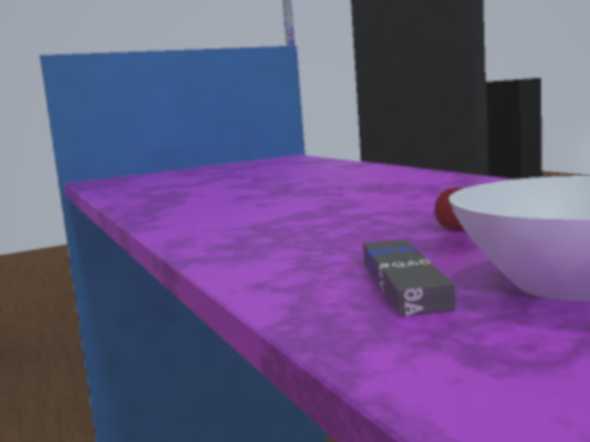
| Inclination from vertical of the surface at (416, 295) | 1 degree |
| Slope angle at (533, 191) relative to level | 66 degrees |
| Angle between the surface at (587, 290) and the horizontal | 48 degrees |
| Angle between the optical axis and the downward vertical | 79 degrees |
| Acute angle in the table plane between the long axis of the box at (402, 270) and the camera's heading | 3 degrees |
